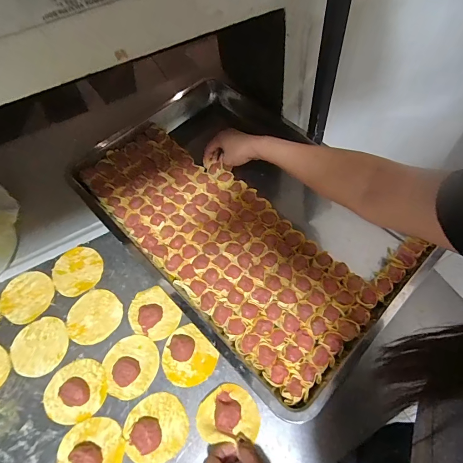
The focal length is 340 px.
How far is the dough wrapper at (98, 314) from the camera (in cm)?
54.3
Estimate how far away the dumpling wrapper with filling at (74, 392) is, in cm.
48.3
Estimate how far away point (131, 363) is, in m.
0.49
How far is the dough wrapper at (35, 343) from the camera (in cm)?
52.6
